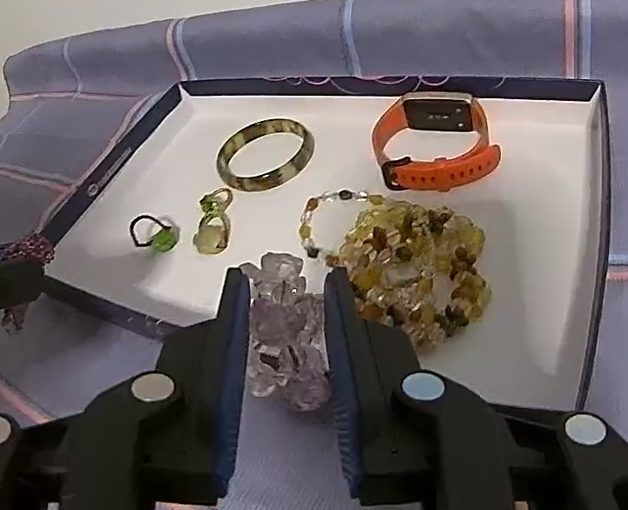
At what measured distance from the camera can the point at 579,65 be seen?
31.4 cm

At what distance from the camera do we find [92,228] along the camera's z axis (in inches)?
12.95

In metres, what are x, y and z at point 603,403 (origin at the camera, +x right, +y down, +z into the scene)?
(0.111, 0.062, 0.181)

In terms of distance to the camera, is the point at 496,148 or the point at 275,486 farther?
the point at 496,148

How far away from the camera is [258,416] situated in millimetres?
224

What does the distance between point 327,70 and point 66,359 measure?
285 mm

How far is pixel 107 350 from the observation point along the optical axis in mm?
269

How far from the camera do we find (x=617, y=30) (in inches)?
11.21

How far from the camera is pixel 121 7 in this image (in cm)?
47.0

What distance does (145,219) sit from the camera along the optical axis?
33.2 cm

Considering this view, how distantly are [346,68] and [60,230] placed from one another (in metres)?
0.241

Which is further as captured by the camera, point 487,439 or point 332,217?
point 332,217

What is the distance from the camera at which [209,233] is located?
294 mm

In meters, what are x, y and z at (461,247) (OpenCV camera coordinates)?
(0.065, -0.002, 0.232)

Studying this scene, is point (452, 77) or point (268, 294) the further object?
point (452, 77)

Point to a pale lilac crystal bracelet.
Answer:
(283, 343)

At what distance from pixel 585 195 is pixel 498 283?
0.225 feet

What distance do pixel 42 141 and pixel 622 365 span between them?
0.477 meters
